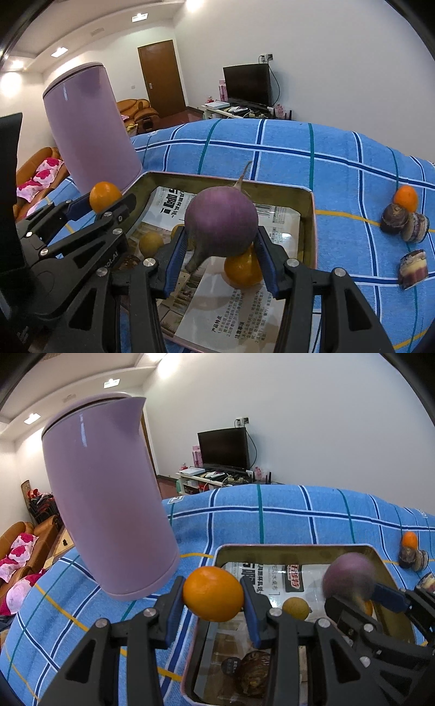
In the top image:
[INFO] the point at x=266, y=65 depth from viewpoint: 1.175m
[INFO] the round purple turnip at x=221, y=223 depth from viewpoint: 0.084m
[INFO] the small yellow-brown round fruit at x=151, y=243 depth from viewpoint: 0.145m
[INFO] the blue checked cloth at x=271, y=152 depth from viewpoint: 0.220m
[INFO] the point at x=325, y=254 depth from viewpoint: 0.132m
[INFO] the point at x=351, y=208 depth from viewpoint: 0.160m
